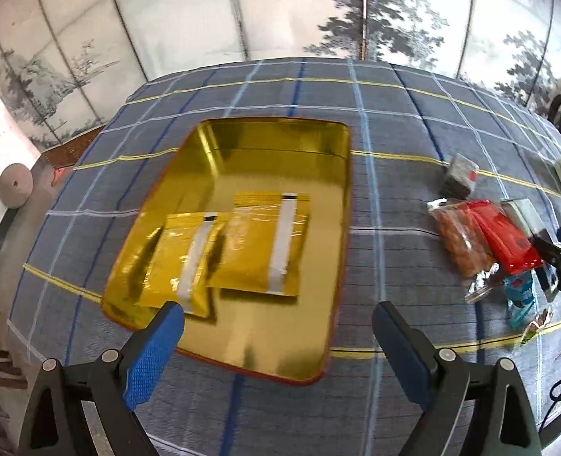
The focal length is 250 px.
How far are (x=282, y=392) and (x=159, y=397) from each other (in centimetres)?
10.4

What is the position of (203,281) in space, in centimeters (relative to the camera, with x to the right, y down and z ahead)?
(-6.1, 4.2, 18.6)

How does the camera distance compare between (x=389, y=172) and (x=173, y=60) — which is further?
(x=173, y=60)

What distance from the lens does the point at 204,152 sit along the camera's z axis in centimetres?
28.4

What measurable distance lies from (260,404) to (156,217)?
0.622 feet

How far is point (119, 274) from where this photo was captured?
0.562 ft

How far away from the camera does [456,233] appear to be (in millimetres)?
186

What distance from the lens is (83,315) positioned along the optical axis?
7.63 inches

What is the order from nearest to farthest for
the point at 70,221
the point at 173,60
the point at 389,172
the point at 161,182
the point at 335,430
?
the point at 335,430 → the point at 161,182 → the point at 389,172 → the point at 70,221 → the point at 173,60

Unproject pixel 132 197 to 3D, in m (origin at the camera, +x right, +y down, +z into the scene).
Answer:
(-0.193, -0.041, 0.278)

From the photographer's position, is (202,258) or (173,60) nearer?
(202,258)

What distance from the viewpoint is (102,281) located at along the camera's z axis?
0.705ft

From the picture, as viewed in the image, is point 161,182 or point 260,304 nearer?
point 260,304

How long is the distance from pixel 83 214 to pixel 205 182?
0.206m

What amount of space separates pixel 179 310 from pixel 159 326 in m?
0.018

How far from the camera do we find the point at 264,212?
21.7cm

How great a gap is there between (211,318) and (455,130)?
16.66 inches

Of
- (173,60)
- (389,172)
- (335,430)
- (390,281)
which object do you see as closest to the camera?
(335,430)

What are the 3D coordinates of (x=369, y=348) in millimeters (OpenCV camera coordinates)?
(69, 92, 163)

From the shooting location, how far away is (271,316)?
0.186 meters

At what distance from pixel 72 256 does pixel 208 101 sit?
1.114ft

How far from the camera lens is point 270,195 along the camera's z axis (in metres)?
0.230

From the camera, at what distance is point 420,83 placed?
38.7cm
